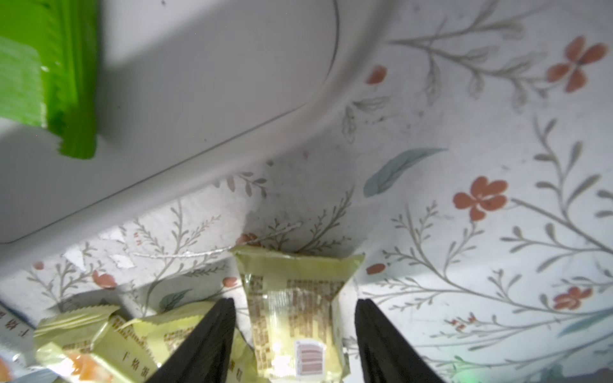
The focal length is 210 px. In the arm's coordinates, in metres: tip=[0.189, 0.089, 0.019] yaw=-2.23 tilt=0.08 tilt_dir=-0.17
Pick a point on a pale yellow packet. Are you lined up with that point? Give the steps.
Pale yellow packet: at (295, 315)
Where the gripper would land: (297, 309)
Error right in the image: about -0.001 m
Error up in the image: about -0.001 m
Image right, in the arm's axes = (cos(yaw), sin(yaw)) = (cos(-2.23), sin(-2.23)) = (-0.612, -0.790)
Image up, in the arm's axes = (-sin(yaw), cos(yaw)) = (0.790, -0.612)
Move = error right * image right + error up * image up = -0.001 * (-0.612, -0.790) + (-0.001) * (0.790, -0.612) = (0.000, 0.001) m
Target = tip + move = (0.189, 0.089) + (0.000, 0.001) = (0.189, 0.090) m
Length of the move = sqrt(0.000^2 + 0.001^2) = 0.001 m
Lined up (within 0.02 m)? 0.001 < 0.02, so yes
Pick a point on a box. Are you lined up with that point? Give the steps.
Box: at (199, 100)
Where the gripper would land: (297, 309)
Error right in the image: about -0.033 m
Error up in the image: about 0.080 m
Image right, in the arm's axes = (cos(yaw), sin(yaw)) = (cos(-2.23), sin(-2.23)) = (-0.612, -0.790)
Image up, in the arm's axes = (-sin(yaw), cos(yaw)) = (0.790, -0.612)
Move = error right * image right + error up * image up = -0.033 * (-0.612, -0.790) + 0.080 * (0.790, -0.612) = (0.083, -0.023) m
Target = tip + move = (0.189, 0.089) + (0.083, -0.023) = (0.272, 0.066) m
Length of the move = sqrt(0.083^2 + (-0.023)^2) = 0.086 m
Lined up (within 0.02 m)? 0.086 >= 0.02, so no
